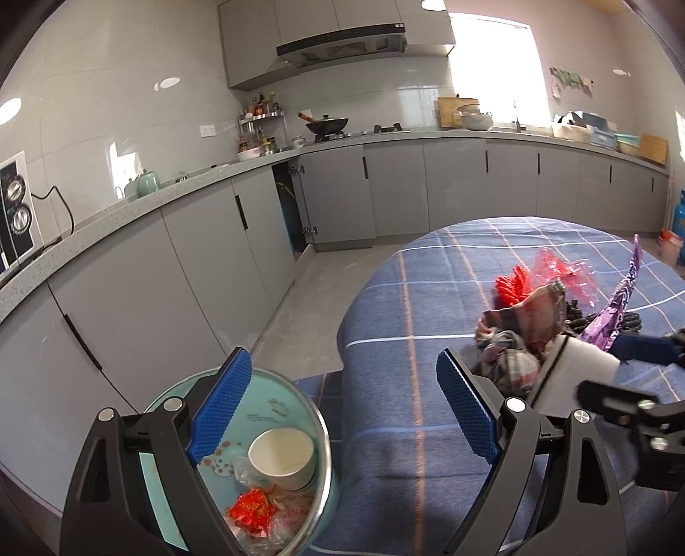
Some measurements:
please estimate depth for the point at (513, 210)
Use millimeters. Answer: ~1551 mm.
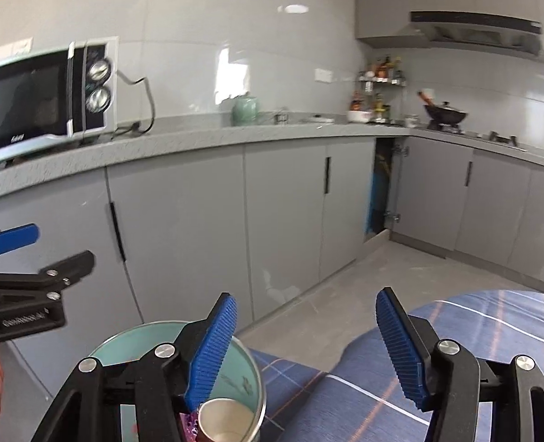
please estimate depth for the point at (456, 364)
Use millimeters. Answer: ~58 mm.
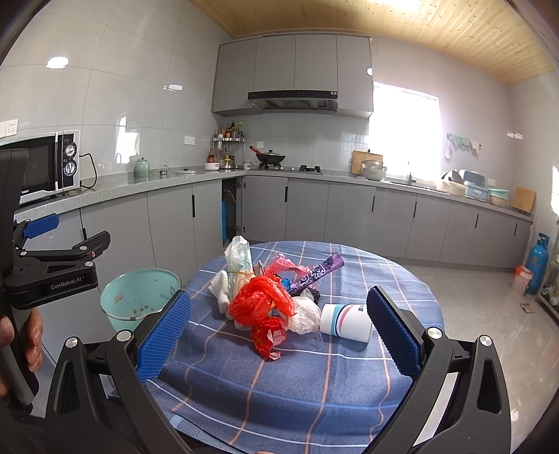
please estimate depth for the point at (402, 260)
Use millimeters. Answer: ~1910 mm.
